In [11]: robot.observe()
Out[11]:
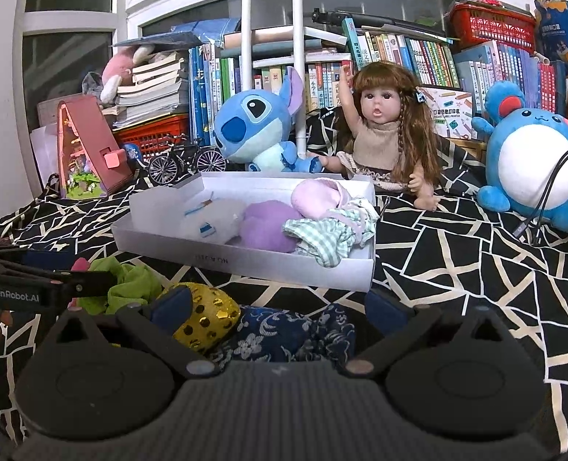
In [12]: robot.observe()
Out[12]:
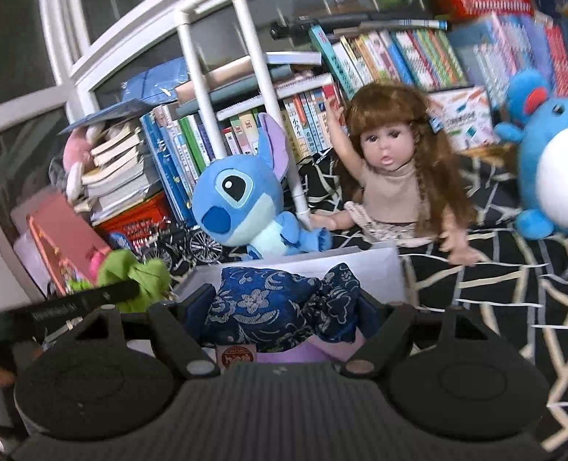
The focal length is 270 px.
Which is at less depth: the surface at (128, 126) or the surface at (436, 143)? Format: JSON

{"value": "surface at (436, 143)"}

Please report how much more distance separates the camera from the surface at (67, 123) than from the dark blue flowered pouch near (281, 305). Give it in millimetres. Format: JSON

{"value_mm": 490}

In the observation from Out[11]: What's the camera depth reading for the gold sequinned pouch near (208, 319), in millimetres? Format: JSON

{"value_mm": 148}

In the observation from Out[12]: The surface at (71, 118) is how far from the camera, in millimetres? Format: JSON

{"value_mm": 606}

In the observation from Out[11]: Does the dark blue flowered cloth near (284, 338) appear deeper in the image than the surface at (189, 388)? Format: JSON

{"value": true}

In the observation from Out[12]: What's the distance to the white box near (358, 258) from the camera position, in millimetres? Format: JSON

{"value_mm": 332}

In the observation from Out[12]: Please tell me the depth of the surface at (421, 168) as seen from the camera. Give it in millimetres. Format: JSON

{"value_mm": 291}

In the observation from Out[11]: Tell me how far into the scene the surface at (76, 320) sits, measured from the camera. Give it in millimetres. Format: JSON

{"value_mm": 65}

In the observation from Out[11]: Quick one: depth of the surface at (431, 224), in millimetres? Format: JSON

{"value_mm": 313}

